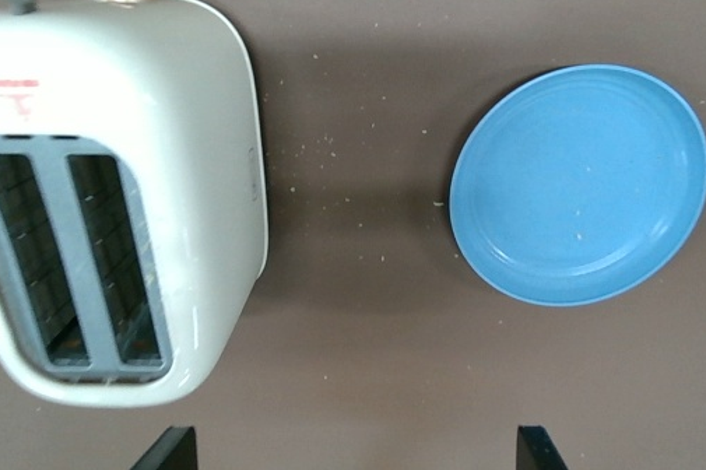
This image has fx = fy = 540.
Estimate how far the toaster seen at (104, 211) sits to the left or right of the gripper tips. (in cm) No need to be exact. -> left 15
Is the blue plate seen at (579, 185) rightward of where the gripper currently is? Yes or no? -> yes
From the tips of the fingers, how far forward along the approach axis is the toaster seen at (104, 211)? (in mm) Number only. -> 132
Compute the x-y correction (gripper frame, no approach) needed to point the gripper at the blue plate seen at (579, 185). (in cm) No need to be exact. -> right 16, up 8
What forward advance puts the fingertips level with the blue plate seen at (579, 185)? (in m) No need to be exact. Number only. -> 0.27
